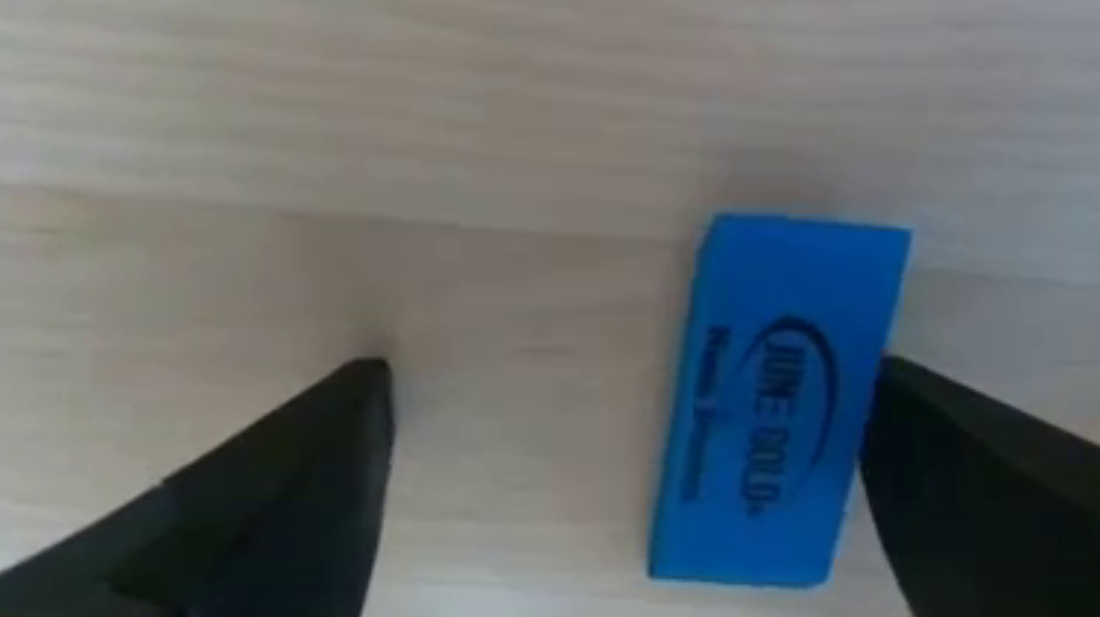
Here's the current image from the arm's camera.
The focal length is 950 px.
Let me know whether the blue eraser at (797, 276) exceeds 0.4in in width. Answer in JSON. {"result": true}
